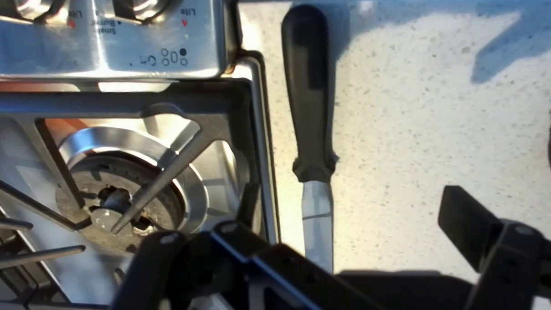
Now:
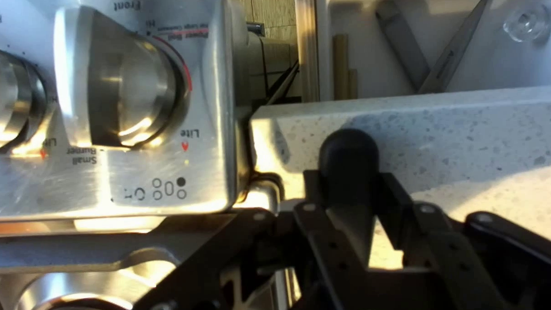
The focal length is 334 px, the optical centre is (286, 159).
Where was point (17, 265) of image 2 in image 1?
[65, 110]
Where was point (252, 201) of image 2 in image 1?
[238, 73]
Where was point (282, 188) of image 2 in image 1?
[263, 64]
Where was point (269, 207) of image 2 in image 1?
[252, 78]
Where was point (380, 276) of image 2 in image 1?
on the gripper
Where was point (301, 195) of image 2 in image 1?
[278, 70]
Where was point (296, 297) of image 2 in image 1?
[273, 153]
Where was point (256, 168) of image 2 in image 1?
[242, 46]
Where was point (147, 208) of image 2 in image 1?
[158, 72]
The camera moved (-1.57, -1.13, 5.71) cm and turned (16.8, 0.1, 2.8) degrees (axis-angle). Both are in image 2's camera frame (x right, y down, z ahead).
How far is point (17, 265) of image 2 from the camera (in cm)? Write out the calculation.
In image 1: (65, 110)
Lens distortion: small
Corrected for the turn = (65, 110) rotated by (-16.8, -0.1, -2.8) degrees = (63, 220)
Disparity in x = 63 - 17 = 46 px
Pixels from centre = 63 - 286 = -223 px
Depth = (focal length * move right - pixels from centre * move ahead) / disparity = (334 * (-1.57) - (-223) * 5.71) / 46 = (-524.38 - (-1273.33)) / 46 = 748.95 / 46 = 16.3 cm
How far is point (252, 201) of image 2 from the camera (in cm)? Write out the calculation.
In image 1: (238, 73)
Lens distortion: small
Corrected for the turn = (238, 73) rotated by (-16.8, -0.1, -2.8) degrees = (237, 175)
Disparity in y = 175 - 201 = -26 px
Pixels from centre = 175 - 159 = 16 px
Depth = (focal length * move down - pixels from centre * move ahead) / disparity = (334 * (-1.13) - 16 * 5.71) / (-26) = (-377.42 - 91.36) / (-26) = -468.78 / (-26) = 18.0 cm
